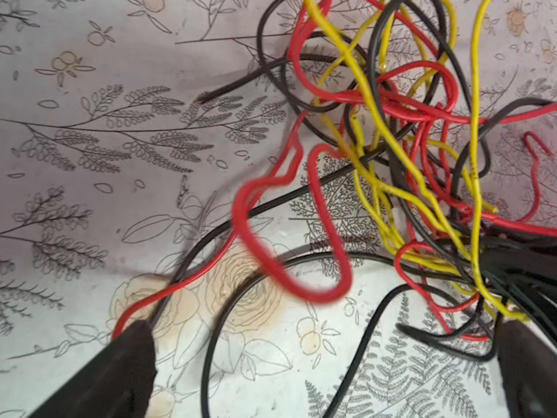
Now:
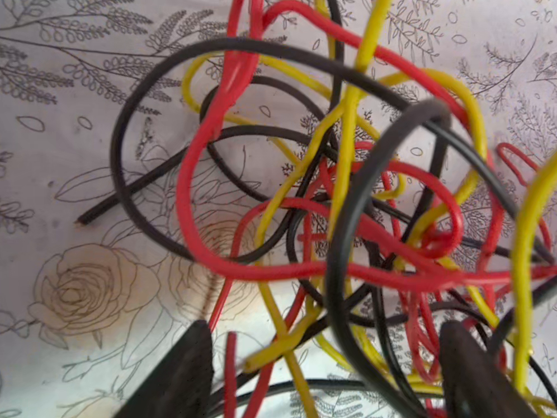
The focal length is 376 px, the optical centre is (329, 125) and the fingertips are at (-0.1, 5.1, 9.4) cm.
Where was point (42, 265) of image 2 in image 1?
[114, 291]
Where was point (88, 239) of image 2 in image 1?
[145, 270]
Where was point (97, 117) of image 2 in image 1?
[148, 179]
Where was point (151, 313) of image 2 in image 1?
[194, 324]
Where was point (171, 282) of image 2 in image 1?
[207, 300]
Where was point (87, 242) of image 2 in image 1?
[145, 272]
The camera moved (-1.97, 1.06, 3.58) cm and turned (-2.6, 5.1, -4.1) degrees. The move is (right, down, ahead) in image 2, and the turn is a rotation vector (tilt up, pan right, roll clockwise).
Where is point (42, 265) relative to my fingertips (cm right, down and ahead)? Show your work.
Same point in image 1: (114, 291)
Lens distortion: small, but non-square pixels can throw off triangulation
Depth by eye ≈ 11.1 cm
Right of the camera ≈ -8.5 cm
Down from the camera ≈ 3.8 cm
From the fingertips = (right, down, depth) - fingertips = (-8.5, 3.8, 11.1) - (-0.1, 5.1, 9.4) = (-8.4, -1.3, 1.7) cm
Between the fingers? no
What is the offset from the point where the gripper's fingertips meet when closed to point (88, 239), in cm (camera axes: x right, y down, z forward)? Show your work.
Same point in image 1: (145, 270)
Lens distortion: small
Without the rotation = (145, 270) rotated by (2.6, -5.1, 4.1) degrees = (95, 242)
Shift in x = 95 - 88 = 7 px, too small to triangulate
Depth by eye ≈ 11.7 cm
Right of the camera ≈ -7.5 cm
Down from the camera ≈ 3.3 cm
From the fingertips = (right, down, depth) - fingertips = (-7.5, 3.3, 11.7) - (-0.1, 5.1, 9.4) = (-7.4, -1.8, 2.3) cm
Between the fingers? no
